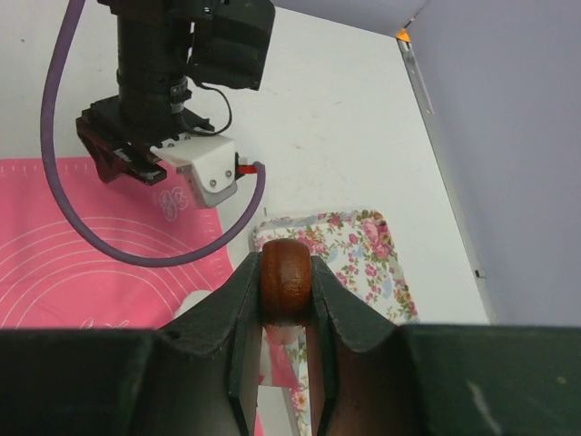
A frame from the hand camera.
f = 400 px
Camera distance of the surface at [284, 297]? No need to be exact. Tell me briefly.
The surface at [284, 297] is at a depth of 4 in.
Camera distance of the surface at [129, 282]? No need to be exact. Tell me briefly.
The surface at [129, 282] is at a depth of 16 in.
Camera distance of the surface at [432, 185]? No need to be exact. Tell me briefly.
The surface at [432, 185] is at a depth of 27 in.
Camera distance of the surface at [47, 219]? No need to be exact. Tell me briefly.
The surface at [47, 219] is at a depth of 16 in.
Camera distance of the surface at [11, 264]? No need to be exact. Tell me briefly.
The surface at [11, 264] is at a depth of 15 in.
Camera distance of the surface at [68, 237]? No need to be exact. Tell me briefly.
The surface at [68, 237] is at a depth of 16 in.
